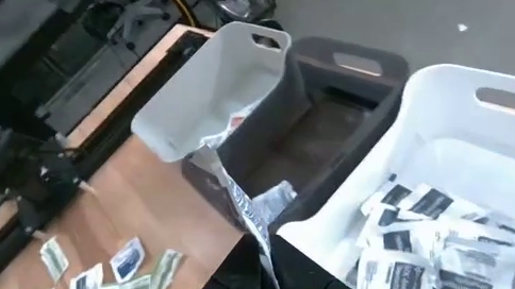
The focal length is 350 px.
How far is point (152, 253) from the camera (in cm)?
41.6
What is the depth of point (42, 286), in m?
0.49
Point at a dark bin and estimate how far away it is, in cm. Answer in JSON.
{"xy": [317, 123], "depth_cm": 39.4}
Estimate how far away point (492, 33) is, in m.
1.33
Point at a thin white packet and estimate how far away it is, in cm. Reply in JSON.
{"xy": [393, 283], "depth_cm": 24.1}
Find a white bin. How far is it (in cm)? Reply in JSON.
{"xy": [228, 77], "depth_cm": 48.9}
